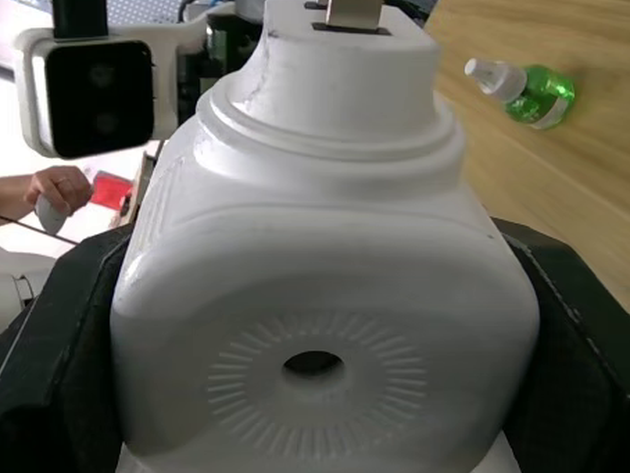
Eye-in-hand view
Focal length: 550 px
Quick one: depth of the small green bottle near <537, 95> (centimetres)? 40.1 centimetres
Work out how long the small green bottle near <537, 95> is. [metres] 0.081 metres
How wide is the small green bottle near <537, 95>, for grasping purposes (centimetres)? 3.7 centimetres
